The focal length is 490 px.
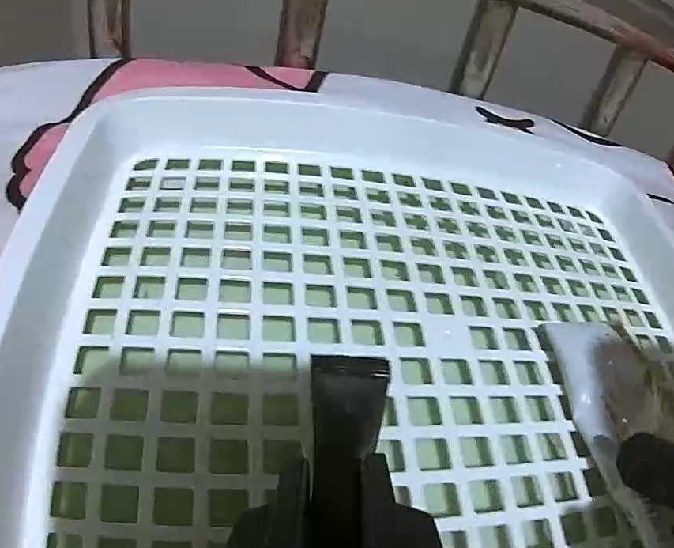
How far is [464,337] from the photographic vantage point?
17.9cm

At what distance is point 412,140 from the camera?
0.245m

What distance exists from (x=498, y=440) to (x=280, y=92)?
0.190 m

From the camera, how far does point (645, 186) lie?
0.335 metres

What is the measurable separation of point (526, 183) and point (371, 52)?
0.519 ft

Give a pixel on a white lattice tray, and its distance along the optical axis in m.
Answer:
[8, 307], 0.123 m

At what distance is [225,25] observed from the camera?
305 millimetres

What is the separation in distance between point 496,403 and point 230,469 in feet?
0.307

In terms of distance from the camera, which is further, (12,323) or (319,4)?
(319,4)

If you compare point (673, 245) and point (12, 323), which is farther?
point (673, 245)

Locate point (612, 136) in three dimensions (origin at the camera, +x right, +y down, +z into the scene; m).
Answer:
(0.264, -0.142, 0.405)

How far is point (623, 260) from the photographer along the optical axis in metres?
0.244

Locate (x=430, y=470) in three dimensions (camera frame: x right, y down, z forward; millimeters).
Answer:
(29, 60, 139)

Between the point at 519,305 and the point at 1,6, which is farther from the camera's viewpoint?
the point at 1,6

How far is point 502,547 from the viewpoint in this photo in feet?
0.406

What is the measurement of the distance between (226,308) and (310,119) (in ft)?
0.373

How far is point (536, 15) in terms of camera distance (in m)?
0.317

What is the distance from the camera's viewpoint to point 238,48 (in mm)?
320
